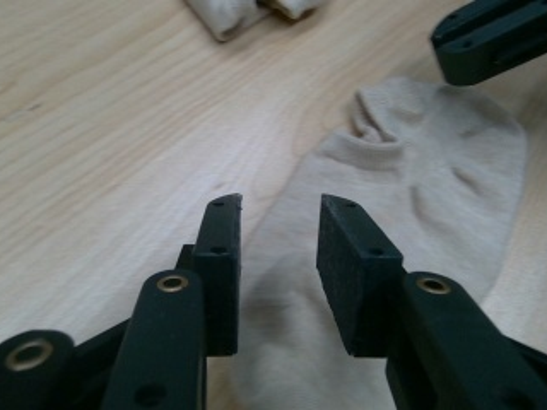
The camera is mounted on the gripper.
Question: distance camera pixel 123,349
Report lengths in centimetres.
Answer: 5.3 centimetres

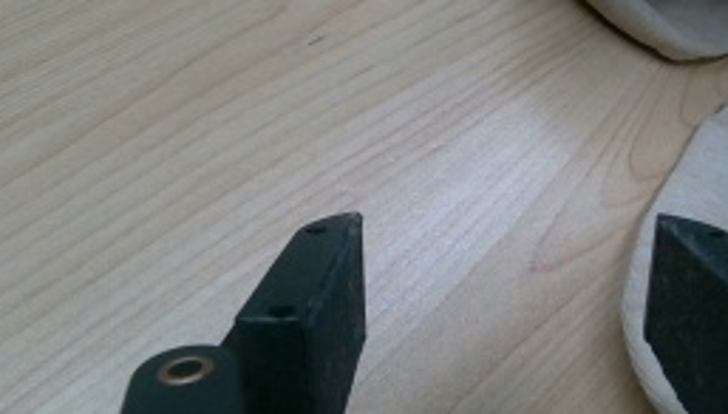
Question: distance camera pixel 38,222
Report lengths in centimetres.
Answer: 17.3 centimetres

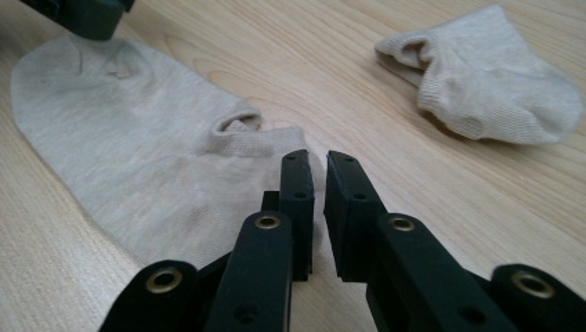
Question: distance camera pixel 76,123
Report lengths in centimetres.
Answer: 14.8 centimetres

